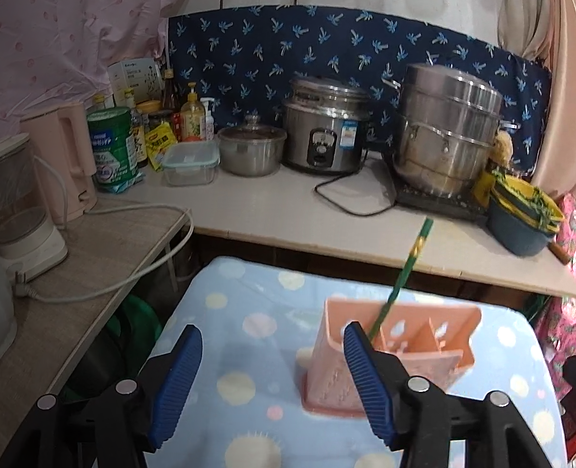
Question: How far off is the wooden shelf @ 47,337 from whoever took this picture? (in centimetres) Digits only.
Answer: 27.1

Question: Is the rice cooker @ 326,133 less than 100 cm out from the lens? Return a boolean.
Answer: true

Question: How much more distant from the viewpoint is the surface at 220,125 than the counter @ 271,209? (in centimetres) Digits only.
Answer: 46.5

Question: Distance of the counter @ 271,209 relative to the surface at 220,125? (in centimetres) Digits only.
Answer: 64.8

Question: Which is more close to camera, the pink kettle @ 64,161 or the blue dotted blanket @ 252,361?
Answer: blue dotted blanket

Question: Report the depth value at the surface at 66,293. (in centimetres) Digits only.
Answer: 34.0

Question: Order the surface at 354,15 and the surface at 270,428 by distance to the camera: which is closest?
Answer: surface at 270,428

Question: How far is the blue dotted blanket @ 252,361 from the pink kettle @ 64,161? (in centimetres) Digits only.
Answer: 50.9

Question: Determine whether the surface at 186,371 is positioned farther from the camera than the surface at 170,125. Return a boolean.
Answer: false

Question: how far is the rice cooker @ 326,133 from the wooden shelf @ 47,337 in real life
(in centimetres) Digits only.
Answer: 73.5

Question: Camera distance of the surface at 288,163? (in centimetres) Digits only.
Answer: 83.4

